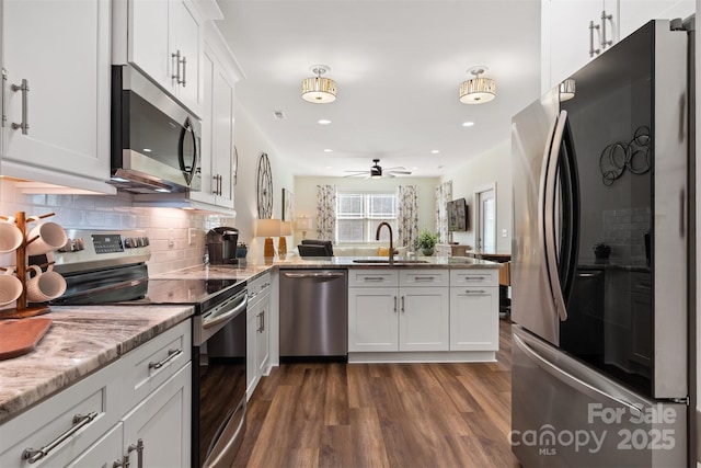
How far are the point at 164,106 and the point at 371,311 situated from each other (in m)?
2.30

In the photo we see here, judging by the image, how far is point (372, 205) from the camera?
10336 mm

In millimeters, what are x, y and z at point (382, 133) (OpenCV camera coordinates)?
(477, -1489, 5621)

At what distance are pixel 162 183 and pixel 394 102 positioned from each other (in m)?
3.13

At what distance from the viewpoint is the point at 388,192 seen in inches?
406

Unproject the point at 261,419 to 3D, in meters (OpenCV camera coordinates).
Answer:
(-0.55, 1.13, 2.32)

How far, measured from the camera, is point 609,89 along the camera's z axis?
117 cm

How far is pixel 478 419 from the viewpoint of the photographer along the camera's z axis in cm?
234

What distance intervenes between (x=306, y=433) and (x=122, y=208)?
1.59m

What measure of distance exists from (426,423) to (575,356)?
121cm

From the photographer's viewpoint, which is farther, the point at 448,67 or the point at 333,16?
the point at 448,67

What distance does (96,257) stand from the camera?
165 centimetres

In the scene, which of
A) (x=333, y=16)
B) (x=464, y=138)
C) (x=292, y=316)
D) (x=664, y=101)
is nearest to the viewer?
(x=664, y=101)

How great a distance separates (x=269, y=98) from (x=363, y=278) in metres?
2.29

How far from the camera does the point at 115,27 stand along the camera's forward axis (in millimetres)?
1445

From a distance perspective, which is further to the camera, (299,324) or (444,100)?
(444,100)

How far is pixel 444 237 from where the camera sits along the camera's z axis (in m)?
9.39

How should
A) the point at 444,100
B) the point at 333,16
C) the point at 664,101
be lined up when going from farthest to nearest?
the point at 444,100 → the point at 333,16 → the point at 664,101

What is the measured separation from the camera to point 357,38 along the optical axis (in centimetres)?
287

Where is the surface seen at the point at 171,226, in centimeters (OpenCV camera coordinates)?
(-123, -5, 261)

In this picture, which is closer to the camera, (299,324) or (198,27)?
(198,27)

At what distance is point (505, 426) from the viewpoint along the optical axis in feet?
7.35

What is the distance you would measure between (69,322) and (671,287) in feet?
5.52
